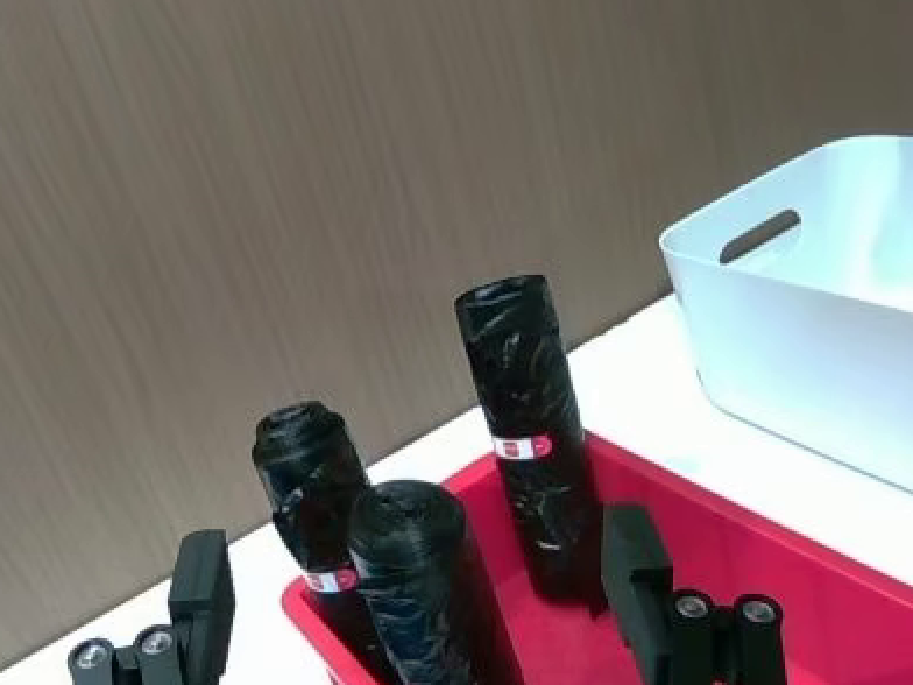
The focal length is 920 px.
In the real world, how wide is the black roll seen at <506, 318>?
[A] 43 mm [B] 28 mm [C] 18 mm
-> [A] 43 mm
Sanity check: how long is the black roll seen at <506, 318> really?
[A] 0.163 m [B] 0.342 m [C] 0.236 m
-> [A] 0.163 m
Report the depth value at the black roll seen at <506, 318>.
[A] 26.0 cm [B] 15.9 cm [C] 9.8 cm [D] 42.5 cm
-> [D] 42.5 cm
